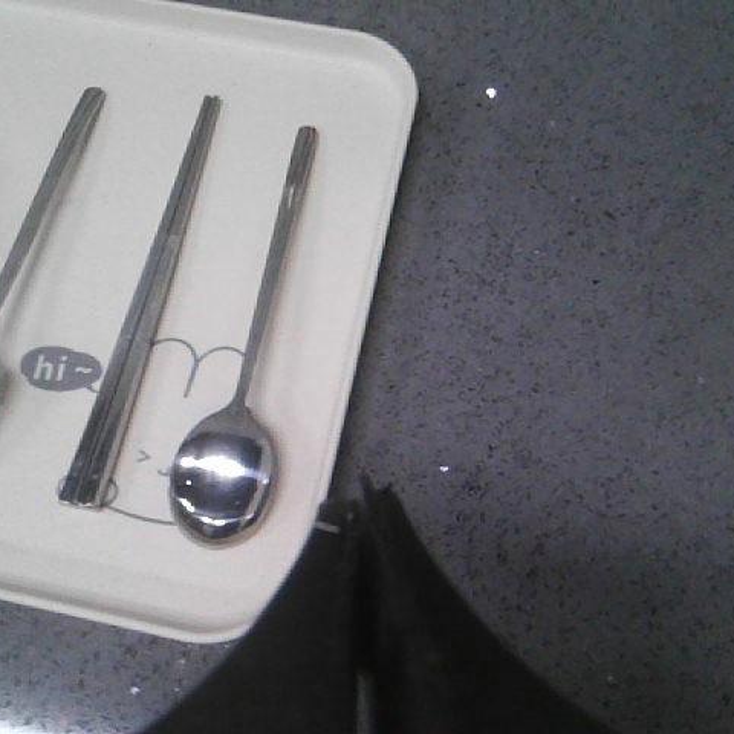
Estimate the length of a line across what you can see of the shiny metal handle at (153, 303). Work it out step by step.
Physical span ≈ 15.1 cm
Endpoints: (79, 504), (203, 169)
Span in the image = sqrt((203 - 79)^2 + (504 - 169)^2) = 357 px
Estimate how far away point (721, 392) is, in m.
0.293
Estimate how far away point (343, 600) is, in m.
0.084
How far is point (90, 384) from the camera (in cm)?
29.3
